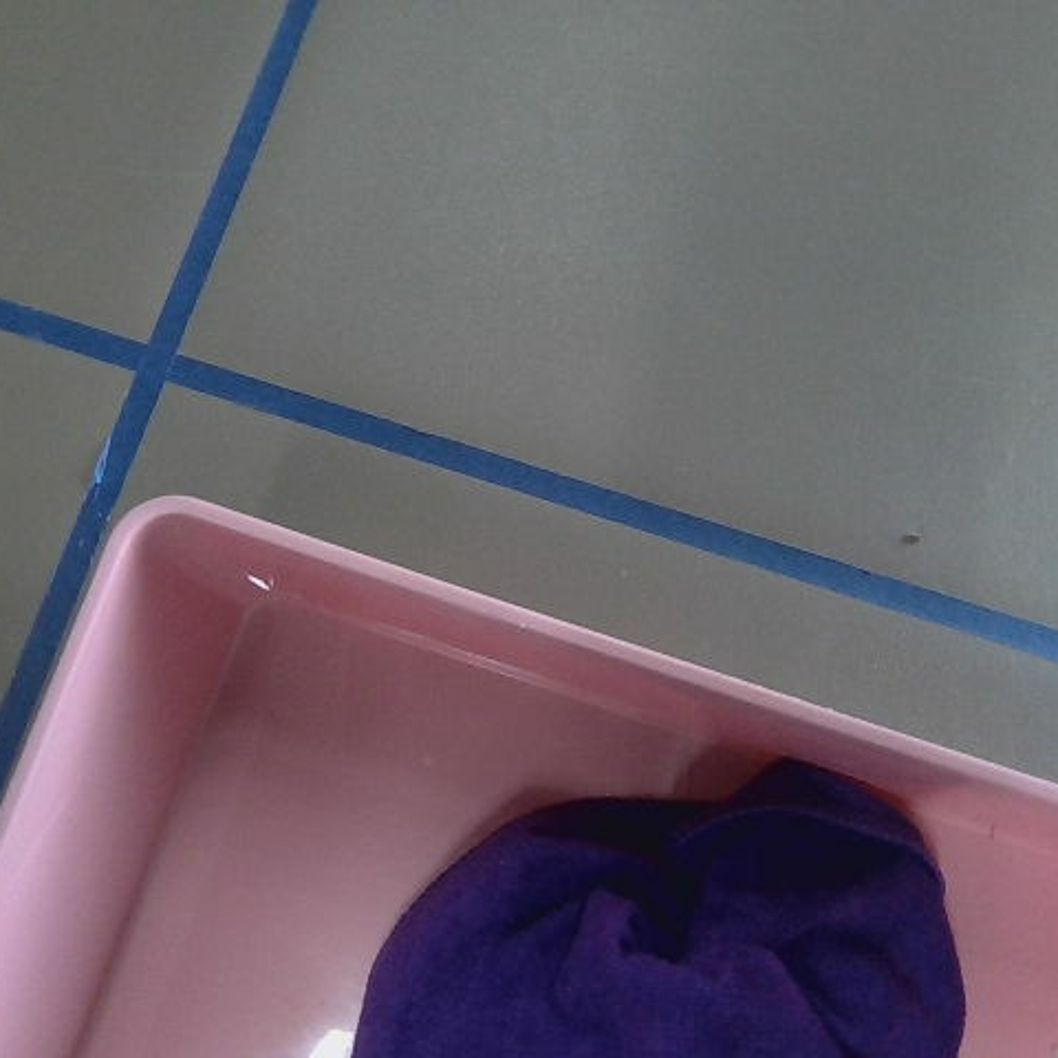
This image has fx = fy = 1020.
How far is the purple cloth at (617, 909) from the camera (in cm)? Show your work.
True size ≈ 16.1 cm
Edges: (411, 909), (942, 909)
Size in pixels = 942 − 411 = 531 px
Distance = focal length × true size ÷ size in pixels = 1020 × 16.1 ÷ 531 = 30.9 cm
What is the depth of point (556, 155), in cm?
36.6
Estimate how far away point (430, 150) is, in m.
0.36
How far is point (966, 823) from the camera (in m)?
0.33
